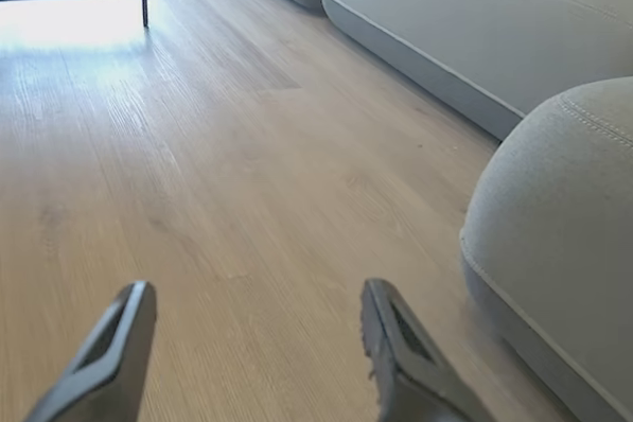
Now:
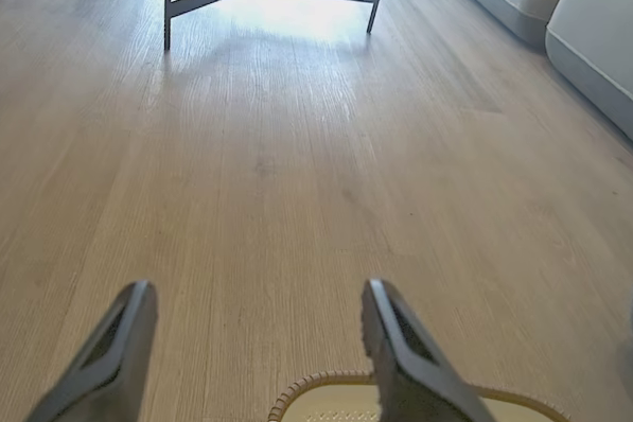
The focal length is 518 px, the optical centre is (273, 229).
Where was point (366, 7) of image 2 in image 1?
[136, 0]
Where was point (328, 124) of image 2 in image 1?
[120, 143]
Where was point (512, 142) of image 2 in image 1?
[316, 116]
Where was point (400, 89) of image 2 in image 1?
[192, 84]
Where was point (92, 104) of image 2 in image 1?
out of view
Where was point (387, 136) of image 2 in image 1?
[189, 141]
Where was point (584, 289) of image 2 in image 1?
[417, 256]
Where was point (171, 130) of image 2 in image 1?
out of view
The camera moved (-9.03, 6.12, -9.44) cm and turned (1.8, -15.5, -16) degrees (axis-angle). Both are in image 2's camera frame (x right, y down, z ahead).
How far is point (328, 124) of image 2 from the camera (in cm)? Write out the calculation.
Same point in image 1: (120, 143)
Lens distortion: small
With the camera's turn undone = (120, 143) rotated by (-1.8, 15.5, 16) degrees = (289, 144)
Parallax in x = 289 - 328 = -39 px
Pixels from centre = 289 - 273 = 16 px
Depth = (focal length * move right - pixels from centre * move ahead) / parallax = (518 * (-9.03) - 16 * (-9.44)) / (-39) = (-4677.54 - (-151.04)) / (-39) = -4526.5 / (-39) = 116.1 cm
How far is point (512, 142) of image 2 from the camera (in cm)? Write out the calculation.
Same point in image 1: (316, 116)
Lens distortion: small
With the camera's turn undone = (316, 116) rotated by (-1.8, 15.5, 16) degrees = (492, 163)
Parallax in y = 163 - 142 = 21 px
Pixels from centre = 163 - 229 = -66 px
Depth = (focal length * move down - pixels from centre * move ahead) / parallax = (518 * 6.12 - (-66) * (-9.44)) / 21 = (3170.16 - 623.04) / 21 = 2547.12 / 21 = 121.3 cm
